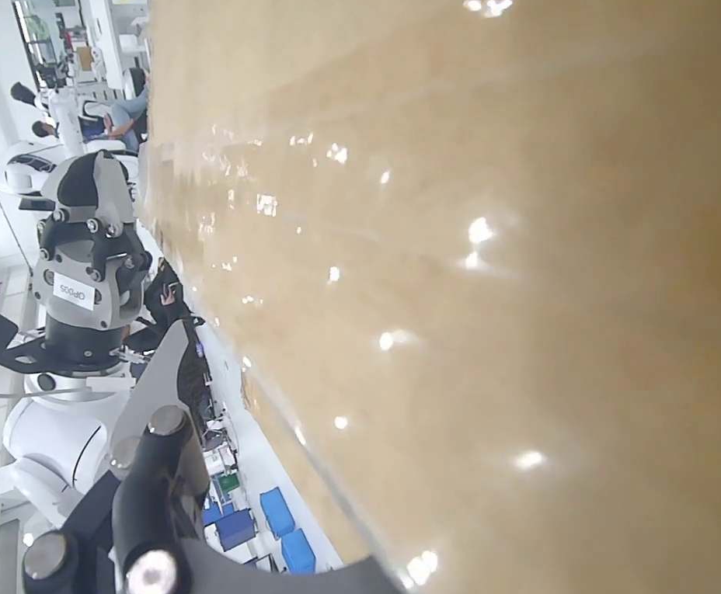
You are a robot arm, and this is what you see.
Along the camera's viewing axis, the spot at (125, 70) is 1.522 m out.
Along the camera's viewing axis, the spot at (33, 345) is 0.235 m out.
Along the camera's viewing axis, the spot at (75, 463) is 0.257 m out.
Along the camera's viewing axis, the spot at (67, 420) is 0.255 m out.
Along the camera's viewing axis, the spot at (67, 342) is 0.241 m out.
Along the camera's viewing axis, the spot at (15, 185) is 1.451 m out.
